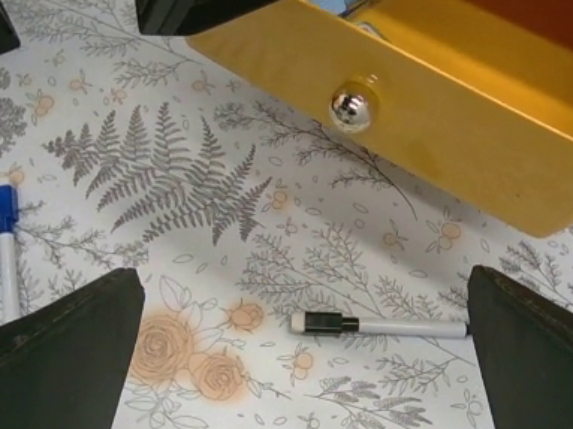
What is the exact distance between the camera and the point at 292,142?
0.414 metres

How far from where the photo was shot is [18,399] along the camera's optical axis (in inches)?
3.51

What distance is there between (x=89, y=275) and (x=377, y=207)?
192 millimetres

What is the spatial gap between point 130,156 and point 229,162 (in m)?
0.068

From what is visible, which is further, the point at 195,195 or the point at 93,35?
the point at 93,35

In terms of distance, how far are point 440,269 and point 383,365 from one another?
0.073 metres

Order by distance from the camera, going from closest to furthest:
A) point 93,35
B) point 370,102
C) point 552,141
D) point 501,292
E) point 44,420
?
point 44,420
point 501,292
point 552,141
point 370,102
point 93,35

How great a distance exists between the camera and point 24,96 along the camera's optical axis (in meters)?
0.424

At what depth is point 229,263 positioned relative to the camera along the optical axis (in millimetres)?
380

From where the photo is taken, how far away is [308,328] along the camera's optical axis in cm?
35.4

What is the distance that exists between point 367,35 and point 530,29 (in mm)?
150

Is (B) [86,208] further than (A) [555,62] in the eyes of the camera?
Yes

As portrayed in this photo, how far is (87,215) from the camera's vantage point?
0.390 m

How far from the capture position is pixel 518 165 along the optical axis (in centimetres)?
24.9

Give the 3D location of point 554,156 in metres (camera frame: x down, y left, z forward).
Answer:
(-0.024, -0.108, 0.232)

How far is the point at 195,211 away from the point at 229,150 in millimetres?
51

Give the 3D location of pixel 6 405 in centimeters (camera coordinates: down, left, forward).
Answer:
(2.8, 4.0, 8.6)

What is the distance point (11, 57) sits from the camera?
0.436 m

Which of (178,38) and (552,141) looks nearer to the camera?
(552,141)

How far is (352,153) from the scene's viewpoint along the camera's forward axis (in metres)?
0.412

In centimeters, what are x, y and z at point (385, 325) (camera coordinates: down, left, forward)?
(6.8, -6.0, 35.9)

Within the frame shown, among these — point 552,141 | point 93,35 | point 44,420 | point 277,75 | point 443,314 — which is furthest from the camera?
point 93,35

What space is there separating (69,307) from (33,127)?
0.338 meters
